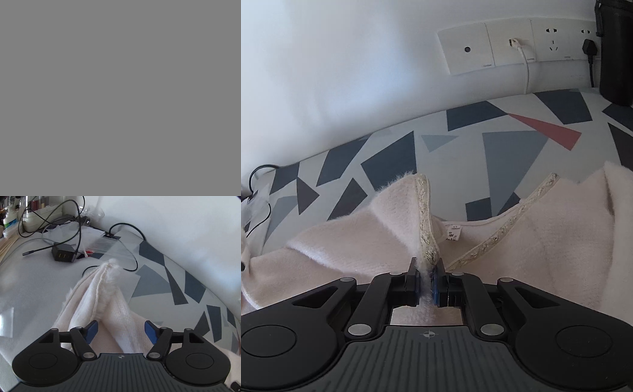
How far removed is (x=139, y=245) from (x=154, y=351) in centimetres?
34.1

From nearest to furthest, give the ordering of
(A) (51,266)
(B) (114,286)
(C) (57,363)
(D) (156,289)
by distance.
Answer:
(C) (57,363)
(B) (114,286)
(A) (51,266)
(D) (156,289)

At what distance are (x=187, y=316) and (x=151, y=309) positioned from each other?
4.00 inches

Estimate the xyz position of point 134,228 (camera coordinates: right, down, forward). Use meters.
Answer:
(0.047, -0.235, 0.344)

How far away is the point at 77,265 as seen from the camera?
0.238 metres

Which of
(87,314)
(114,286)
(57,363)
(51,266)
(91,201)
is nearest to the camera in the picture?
(57,363)

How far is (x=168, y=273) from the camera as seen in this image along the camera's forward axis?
30.3 cm

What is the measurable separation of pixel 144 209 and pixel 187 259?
0.746ft

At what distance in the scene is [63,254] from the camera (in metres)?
0.233

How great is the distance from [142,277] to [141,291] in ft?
0.147

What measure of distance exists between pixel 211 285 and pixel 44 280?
533mm

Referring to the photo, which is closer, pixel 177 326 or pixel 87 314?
pixel 87 314

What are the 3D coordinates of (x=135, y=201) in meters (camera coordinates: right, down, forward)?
(0.049, -0.305, 0.270)

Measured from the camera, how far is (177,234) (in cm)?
29.1

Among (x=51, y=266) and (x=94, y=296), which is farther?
(x=51, y=266)

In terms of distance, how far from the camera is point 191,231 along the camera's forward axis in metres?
0.259

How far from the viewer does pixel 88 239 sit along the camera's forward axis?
307mm

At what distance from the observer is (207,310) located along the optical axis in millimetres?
270

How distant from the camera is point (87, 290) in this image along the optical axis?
160mm

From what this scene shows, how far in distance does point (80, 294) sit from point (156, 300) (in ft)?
0.524

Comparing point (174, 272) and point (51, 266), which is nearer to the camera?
point (51, 266)

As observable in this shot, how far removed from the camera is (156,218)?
11.26 inches

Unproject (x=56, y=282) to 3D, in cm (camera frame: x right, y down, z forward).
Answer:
(-13.0, -2.6, 19.7)
